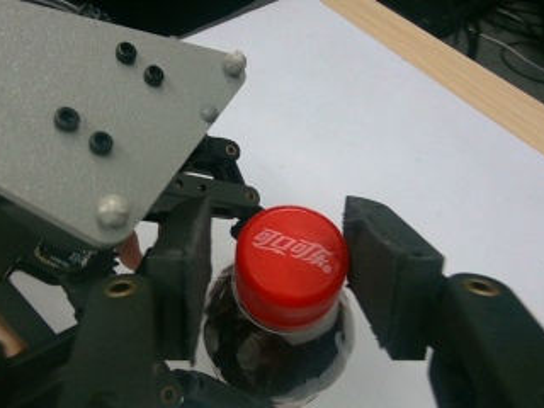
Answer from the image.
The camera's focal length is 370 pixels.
The camera is separated from the bottle @ column 283, row 284 by 97 mm.
To grasp the red cap @ column 291, row 259, the gripper must open about 30 mm.
The red cap @ column 291, row 259 appears at a camera distance of 93 mm.
